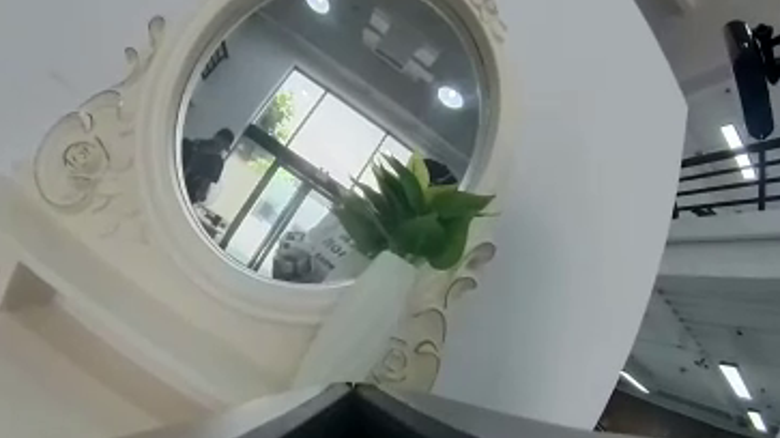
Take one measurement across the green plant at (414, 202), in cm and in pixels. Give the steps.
Real span ≈ 10.1 cm
Edges: (387, 252), (431, 173)
Span in the image = √((431 - 387)² + (252 - 173)²) = 90 px
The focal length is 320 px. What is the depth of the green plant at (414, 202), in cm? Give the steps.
Distance from the camera = focal length · real span / span in the image = 320 · 10.1 / 90 = 35.9 cm
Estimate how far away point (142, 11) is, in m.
0.38
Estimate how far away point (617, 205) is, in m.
0.59
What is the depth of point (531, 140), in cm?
52.9
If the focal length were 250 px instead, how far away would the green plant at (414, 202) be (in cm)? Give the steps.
Distance from the camera = focal length · real span / span in the image = 250 · 10.1 / 90 = 28.1 cm
